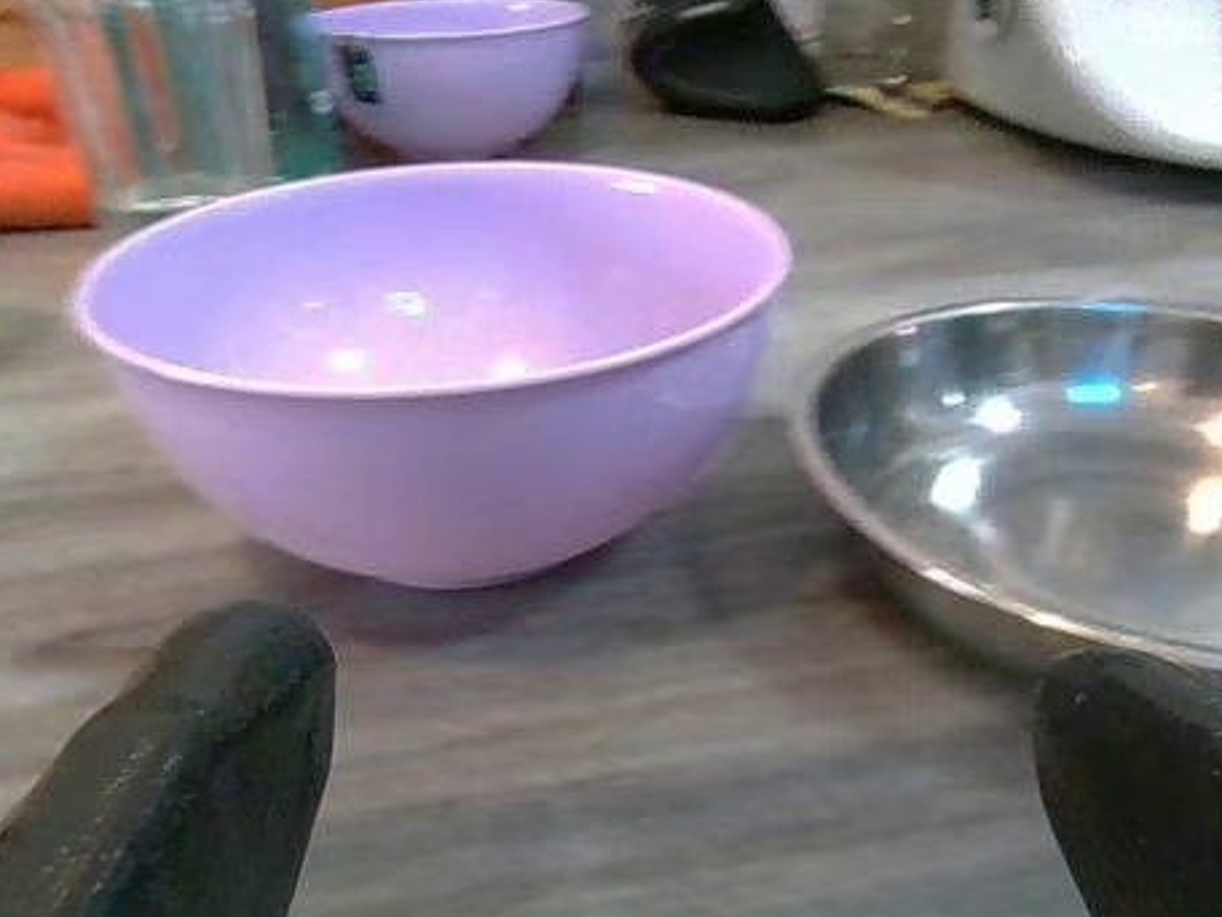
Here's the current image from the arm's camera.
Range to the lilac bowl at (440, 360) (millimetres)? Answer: Depth: 270 millimetres.
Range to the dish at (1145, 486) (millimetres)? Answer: Depth: 232 millimetres.
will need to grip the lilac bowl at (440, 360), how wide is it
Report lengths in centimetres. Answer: Around 10.8 centimetres, I'd say.
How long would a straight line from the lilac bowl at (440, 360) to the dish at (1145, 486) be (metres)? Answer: ~0.165 metres
